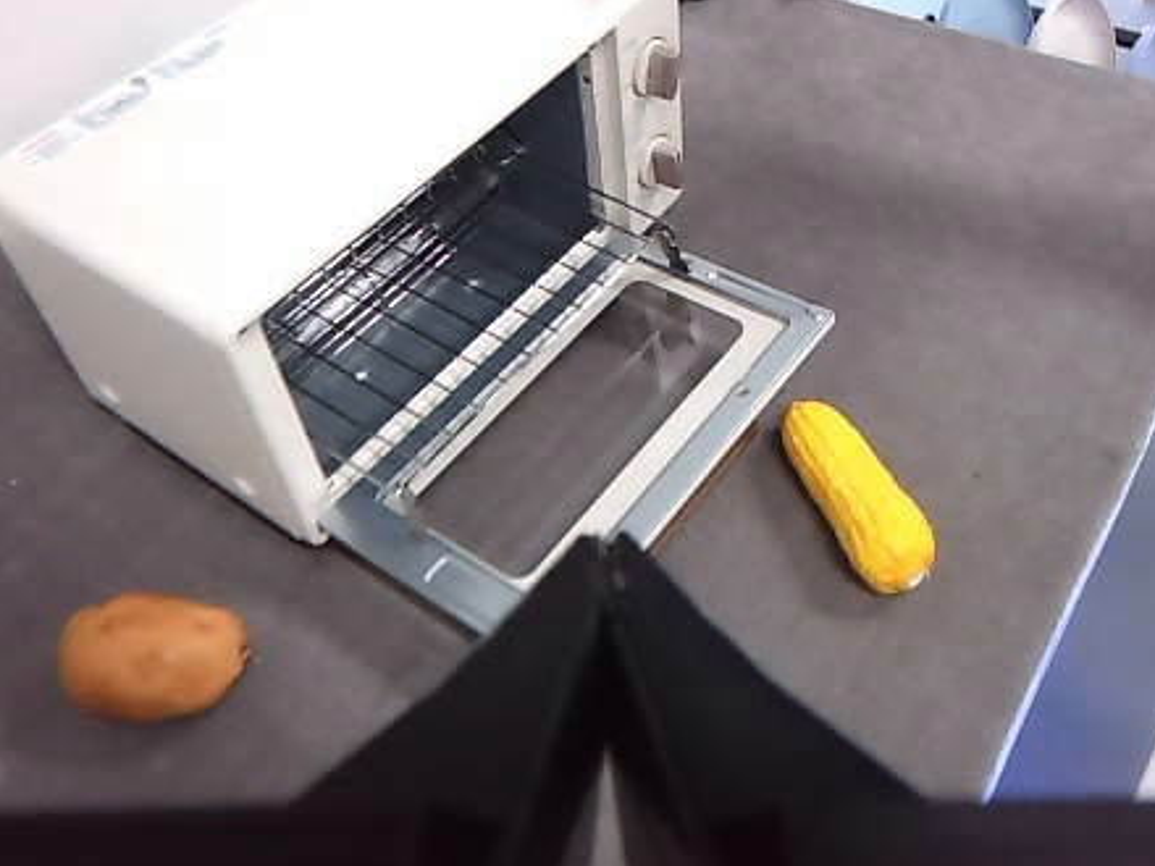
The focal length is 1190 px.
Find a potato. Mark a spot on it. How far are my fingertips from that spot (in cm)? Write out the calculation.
Where the fingertips would meet: pixel (612, 618), depth ≈ 12.3 cm
Potato: pixel (143, 657), depth ≈ 59.1 cm
Forward = object depth − fingertip depth = 59.1 − 12.3 = 46.8 cm
Right of the fingertips ≈ -22.8 cm
Down from the fingertips ≈ 13.1 cm
Distance = √(forward² + right² + down²) = √(46.8² + (-22.8)² + 13.1²) = 53.7 cm
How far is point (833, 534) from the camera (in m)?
0.667
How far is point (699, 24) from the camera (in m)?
1.031
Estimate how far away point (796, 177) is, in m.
0.881
